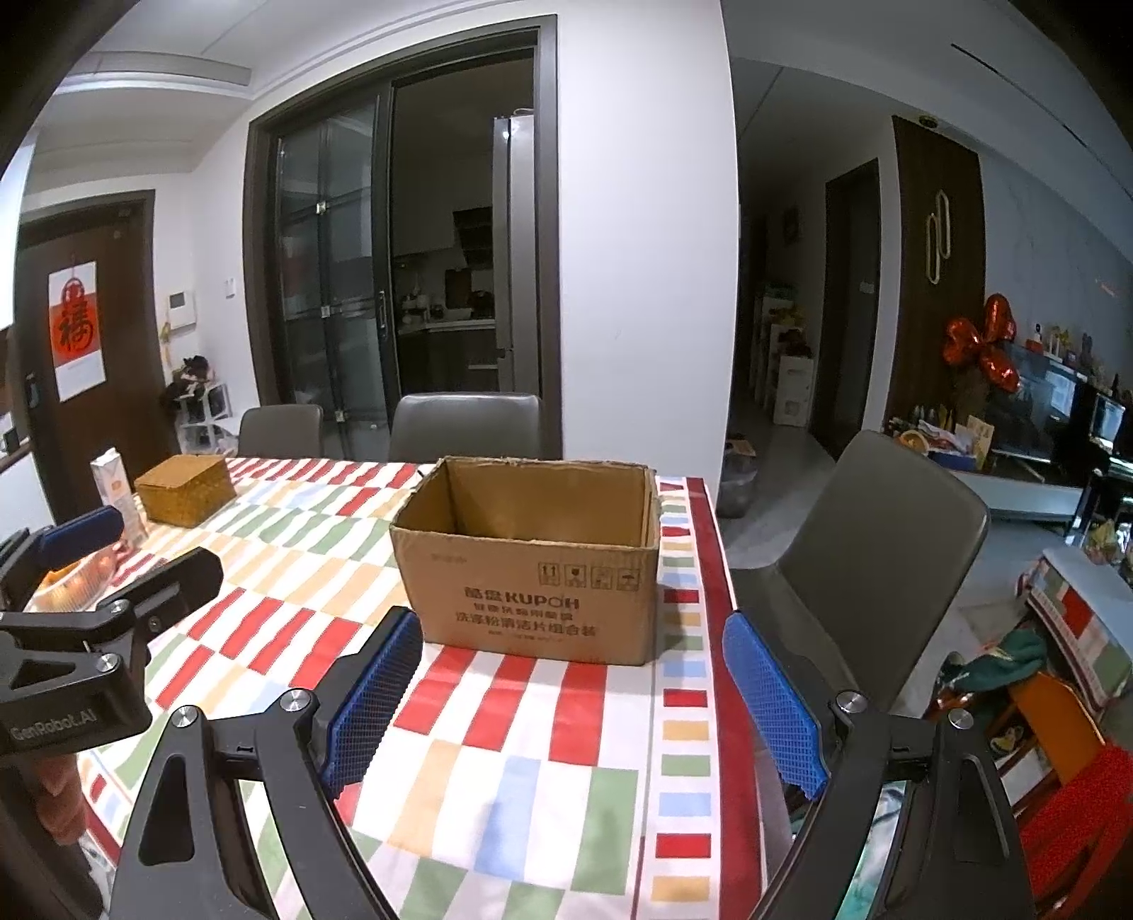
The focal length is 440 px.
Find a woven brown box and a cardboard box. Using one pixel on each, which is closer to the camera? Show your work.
Woven brown box: pixel (198, 483), depth: about 62.6 cm
Cardboard box: pixel (517, 557), depth: about 34.4 cm
Depths: 34.4 < 62.6
Closer: cardboard box
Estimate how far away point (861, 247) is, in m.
2.120
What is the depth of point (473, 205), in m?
3.056
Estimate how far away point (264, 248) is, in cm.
149.2
